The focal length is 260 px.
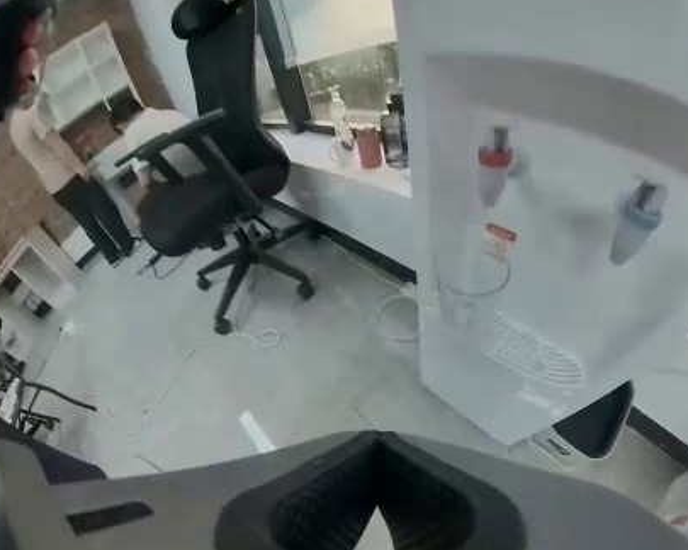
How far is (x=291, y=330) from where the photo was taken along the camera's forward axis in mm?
956

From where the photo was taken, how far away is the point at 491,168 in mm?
163

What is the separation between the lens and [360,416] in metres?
0.672

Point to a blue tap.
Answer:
[636, 223]

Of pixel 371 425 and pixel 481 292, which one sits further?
pixel 371 425

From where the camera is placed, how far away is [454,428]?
57.9cm

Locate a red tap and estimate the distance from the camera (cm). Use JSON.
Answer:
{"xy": [495, 155], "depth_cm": 15.5}

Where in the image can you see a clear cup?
[478, 269]

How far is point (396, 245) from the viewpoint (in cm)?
87.9

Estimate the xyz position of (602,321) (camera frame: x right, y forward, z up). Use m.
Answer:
(0.246, 0.169, -0.039)

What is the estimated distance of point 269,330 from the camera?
0.985m

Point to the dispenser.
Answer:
[605,129]

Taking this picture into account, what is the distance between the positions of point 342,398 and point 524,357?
589mm

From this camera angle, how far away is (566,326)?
213 millimetres

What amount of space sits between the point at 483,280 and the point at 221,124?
73.1 centimetres

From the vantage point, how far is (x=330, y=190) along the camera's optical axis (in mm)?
1008

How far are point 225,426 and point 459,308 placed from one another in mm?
846

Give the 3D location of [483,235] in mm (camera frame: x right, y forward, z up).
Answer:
(153, 259, 48)

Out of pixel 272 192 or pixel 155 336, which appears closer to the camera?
pixel 272 192

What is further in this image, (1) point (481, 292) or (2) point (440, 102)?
(1) point (481, 292)

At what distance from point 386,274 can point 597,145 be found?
912 mm
